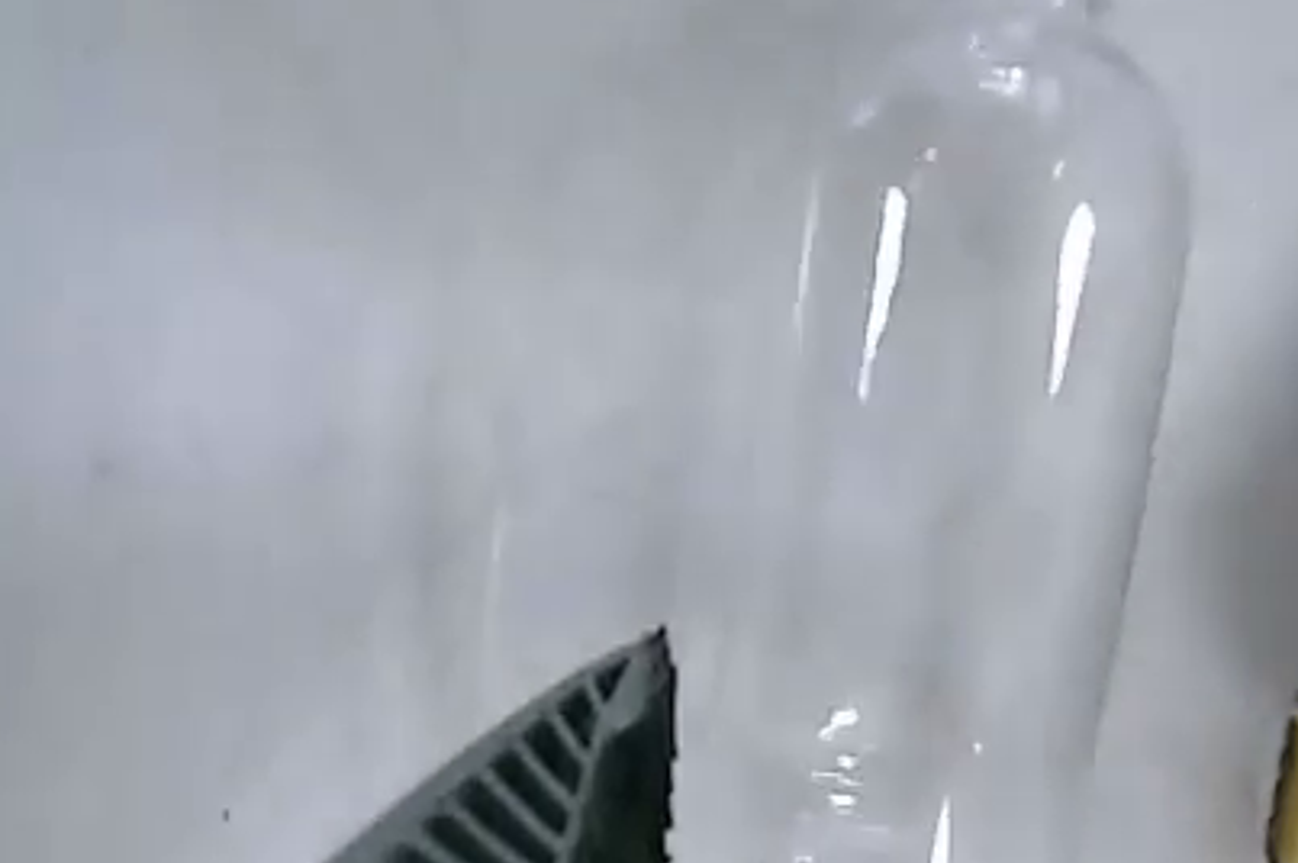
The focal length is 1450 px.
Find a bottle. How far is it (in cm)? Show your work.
Pixel: (961, 391)
Edges: (760, 396), (1147, 466)
Size in the image = √((1147 - 760)² + (466 - 396)²) = 393 px
True size ≈ 4.8 cm
Distance from the camera = focal length × true size / size in the image = 1450 × 4.8 / 393 = 17.7 cm
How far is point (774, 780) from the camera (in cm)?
17.9
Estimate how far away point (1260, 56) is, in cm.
16.9
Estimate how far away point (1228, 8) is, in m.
0.17
